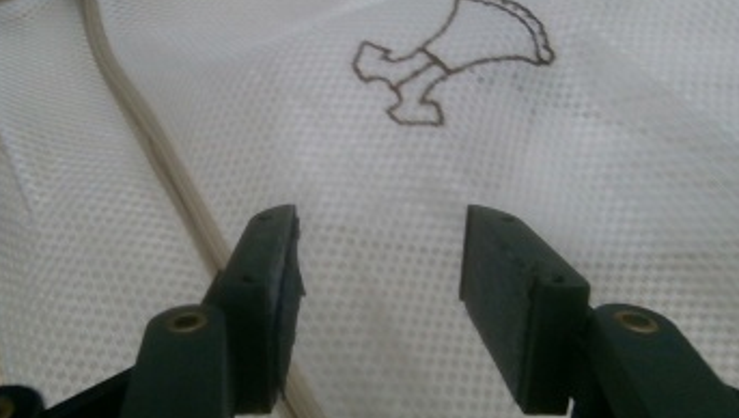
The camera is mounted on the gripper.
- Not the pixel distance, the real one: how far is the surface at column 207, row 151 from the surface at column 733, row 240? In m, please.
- Around 0.210m, point to point.
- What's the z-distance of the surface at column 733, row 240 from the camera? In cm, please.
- Somewhere near 18.7cm.
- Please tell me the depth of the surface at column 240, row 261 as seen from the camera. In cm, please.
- The depth is 8.0cm.
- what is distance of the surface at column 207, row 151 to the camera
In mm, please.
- Roughly 193mm from the viewpoint.
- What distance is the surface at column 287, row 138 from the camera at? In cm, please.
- The surface at column 287, row 138 sits about 19.3cm away.
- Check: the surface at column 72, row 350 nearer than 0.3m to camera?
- Yes.
